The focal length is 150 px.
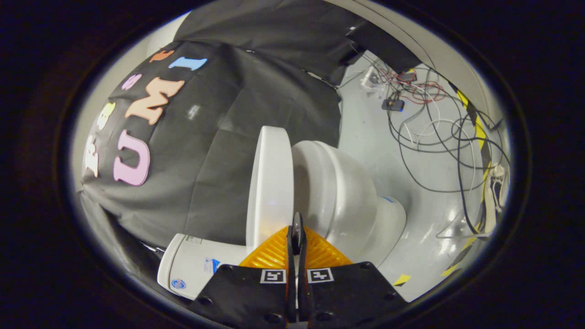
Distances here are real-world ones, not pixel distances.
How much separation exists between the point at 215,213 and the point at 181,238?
0.889 ft

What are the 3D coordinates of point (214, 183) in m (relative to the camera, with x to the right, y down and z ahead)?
(-0.383, 0.071, 0.626)

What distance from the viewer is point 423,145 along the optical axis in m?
0.336

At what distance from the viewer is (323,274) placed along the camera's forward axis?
0.065 metres

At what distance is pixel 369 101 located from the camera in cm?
64.8

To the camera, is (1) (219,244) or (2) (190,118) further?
(2) (190,118)

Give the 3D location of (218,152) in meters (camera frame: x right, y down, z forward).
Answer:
(-0.372, -0.098, 0.645)

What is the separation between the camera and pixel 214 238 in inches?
22.96

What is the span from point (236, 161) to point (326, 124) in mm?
592

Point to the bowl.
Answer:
(338, 196)

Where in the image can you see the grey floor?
(425, 219)

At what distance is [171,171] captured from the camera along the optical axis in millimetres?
538

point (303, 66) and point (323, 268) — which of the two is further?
point (303, 66)

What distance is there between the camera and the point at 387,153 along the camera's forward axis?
48.6 cm

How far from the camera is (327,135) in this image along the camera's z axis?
0.889 metres

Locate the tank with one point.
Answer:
[196,267]

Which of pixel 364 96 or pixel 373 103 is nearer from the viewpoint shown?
pixel 373 103

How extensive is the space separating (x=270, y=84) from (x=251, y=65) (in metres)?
0.241

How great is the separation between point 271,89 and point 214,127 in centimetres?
43.4

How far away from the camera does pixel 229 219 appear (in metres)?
0.635

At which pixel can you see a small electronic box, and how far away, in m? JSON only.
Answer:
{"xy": [393, 105], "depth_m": 0.464}
